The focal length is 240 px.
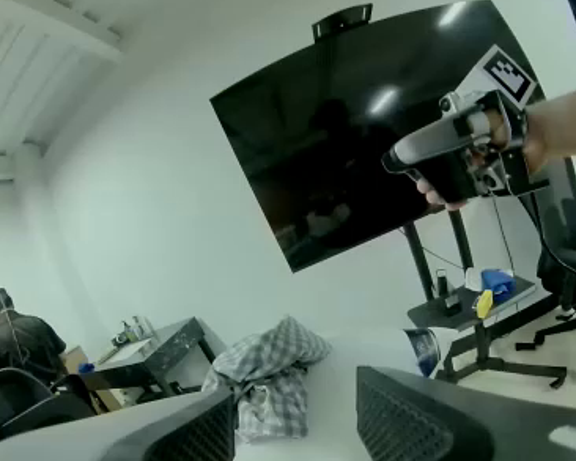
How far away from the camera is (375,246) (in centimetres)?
118.2

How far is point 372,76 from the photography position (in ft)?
2.26

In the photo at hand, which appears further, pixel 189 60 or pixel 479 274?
pixel 189 60

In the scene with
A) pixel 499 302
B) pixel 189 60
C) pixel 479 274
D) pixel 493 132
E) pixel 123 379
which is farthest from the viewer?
pixel 189 60

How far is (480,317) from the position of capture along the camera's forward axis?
2.076ft

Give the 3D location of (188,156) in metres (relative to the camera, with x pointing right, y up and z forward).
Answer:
(-0.582, 0.442, 1.331)

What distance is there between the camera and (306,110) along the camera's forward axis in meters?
0.74

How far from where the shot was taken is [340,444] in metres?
0.23

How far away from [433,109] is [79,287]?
2.58 metres

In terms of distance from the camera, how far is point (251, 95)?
0.77 metres

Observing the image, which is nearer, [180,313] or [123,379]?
[123,379]

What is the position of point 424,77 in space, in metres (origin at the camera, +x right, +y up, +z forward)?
(0.435, 0.510, 0.655)

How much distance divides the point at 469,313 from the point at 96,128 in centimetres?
245.2

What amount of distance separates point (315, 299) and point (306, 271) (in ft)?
0.56

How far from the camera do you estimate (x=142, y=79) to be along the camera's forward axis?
1346mm

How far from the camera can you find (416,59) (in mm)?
651

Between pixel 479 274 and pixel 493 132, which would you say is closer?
pixel 493 132

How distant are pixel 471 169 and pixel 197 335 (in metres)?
1.57

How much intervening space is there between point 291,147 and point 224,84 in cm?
83.4

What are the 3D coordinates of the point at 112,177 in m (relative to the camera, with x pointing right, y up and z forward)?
(-1.229, 0.403, 1.464)

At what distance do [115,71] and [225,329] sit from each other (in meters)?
2.01

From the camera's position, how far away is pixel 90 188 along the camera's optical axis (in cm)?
151.8

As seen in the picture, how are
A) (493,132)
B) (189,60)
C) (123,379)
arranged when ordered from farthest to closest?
1. (189,60)
2. (123,379)
3. (493,132)
